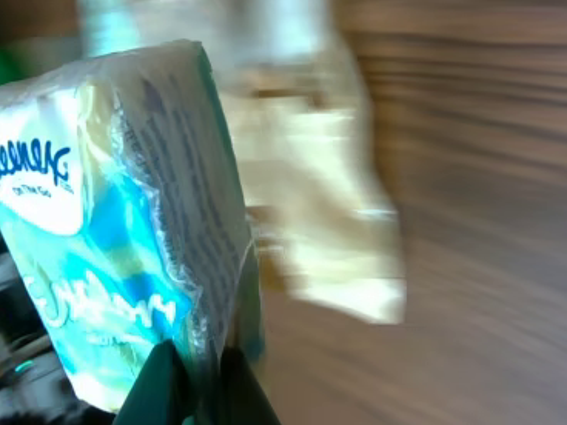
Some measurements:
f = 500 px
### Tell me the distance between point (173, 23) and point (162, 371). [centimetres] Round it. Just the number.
16

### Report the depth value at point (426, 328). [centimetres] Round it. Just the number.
21

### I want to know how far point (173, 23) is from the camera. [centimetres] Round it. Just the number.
19

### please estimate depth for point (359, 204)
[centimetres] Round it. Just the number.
20

